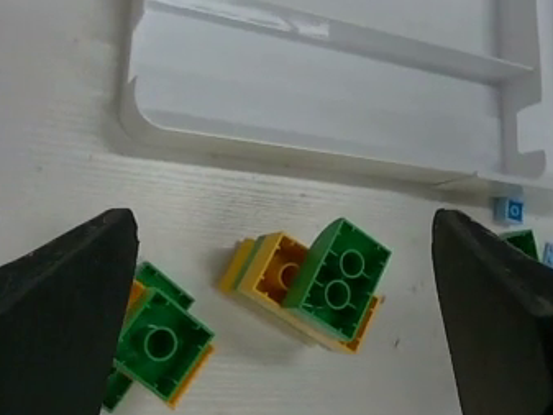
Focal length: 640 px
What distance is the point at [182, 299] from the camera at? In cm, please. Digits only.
32.7
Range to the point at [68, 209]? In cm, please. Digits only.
31.5
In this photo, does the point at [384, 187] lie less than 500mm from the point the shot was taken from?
Yep
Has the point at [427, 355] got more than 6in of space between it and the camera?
Yep
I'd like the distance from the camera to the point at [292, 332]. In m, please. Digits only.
0.357
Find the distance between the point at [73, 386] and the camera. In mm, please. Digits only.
117
